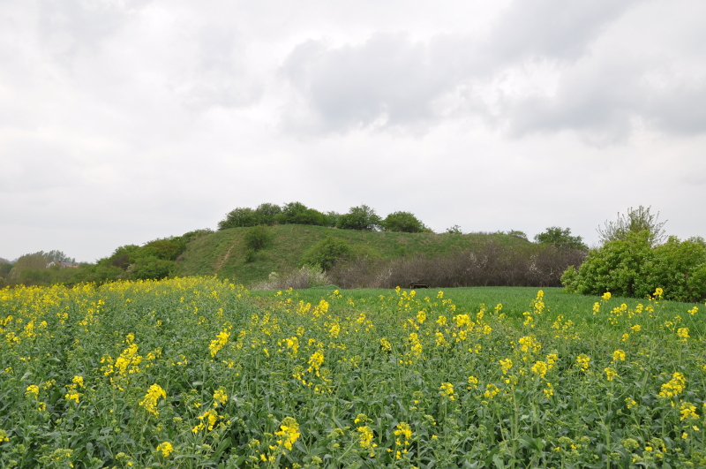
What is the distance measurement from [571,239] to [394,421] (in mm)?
41456

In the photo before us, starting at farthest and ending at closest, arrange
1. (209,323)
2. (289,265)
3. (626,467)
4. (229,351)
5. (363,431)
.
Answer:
(289,265) → (209,323) → (229,351) → (626,467) → (363,431)

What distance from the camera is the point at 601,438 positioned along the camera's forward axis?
10.6ft

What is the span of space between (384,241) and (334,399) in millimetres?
41005

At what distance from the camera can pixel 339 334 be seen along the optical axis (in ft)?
17.6

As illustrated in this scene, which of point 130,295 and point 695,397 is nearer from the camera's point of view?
point 695,397

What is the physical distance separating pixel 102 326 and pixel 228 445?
15.0 feet

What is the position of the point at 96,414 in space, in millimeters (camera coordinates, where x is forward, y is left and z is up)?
(3602, 2224, -1562)

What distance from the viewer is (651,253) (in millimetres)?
12305

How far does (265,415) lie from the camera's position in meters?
3.36

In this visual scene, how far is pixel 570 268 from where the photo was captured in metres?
14.9

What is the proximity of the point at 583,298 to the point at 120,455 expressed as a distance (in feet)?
39.7

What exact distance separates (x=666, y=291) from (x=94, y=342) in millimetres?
13743

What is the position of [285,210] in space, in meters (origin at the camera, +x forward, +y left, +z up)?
(53.78, 8.74, 3.09)

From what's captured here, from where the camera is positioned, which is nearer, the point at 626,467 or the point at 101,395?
the point at 626,467

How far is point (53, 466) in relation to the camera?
2797mm

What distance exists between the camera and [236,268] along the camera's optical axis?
37.9 meters

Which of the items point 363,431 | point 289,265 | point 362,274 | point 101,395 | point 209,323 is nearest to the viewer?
point 363,431

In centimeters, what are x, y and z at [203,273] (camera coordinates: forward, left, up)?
(3853, 1388, -360)

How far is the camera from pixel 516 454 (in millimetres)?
2959

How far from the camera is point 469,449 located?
3.29 meters

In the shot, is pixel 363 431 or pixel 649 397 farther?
pixel 649 397

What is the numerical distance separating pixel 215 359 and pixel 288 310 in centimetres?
270
